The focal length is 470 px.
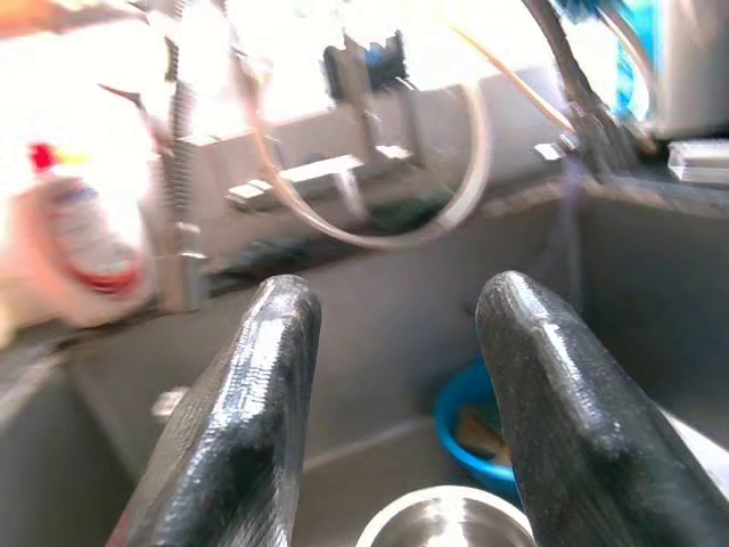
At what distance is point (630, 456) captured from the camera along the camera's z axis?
5.3cm

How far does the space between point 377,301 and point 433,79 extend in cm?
23.6

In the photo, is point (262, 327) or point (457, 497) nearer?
point (262, 327)

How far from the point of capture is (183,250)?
0.258 meters

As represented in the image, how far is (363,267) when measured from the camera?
1.455 feet

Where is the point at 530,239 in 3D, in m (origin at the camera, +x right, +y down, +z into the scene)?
(0.174, -0.032, 0.483)

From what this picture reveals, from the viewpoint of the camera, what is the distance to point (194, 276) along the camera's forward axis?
26.0 centimetres

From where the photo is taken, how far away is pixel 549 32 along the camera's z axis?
295 mm

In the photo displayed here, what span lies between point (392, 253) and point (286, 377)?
38.5cm

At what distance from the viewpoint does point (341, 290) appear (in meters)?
0.444

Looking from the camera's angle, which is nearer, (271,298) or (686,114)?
(271,298)

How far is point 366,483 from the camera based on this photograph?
45.5cm

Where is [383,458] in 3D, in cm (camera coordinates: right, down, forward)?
(1.7, 20.0, 48.0)

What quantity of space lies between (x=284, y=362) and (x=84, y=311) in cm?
40.5

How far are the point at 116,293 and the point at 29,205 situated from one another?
9.6 centimetres

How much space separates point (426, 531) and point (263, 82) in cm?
40.9

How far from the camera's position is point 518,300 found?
0.082 m

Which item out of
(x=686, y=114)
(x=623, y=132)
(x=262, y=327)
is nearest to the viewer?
(x=262, y=327)

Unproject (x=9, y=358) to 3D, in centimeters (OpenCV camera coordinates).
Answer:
(-30.6, 7.6, 38.6)

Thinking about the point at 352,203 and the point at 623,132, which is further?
the point at 352,203

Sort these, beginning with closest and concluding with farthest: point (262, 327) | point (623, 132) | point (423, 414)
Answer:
point (262, 327), point (623, 132), point (423, 414)

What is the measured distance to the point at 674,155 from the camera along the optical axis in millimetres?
385

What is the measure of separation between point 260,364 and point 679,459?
54mm
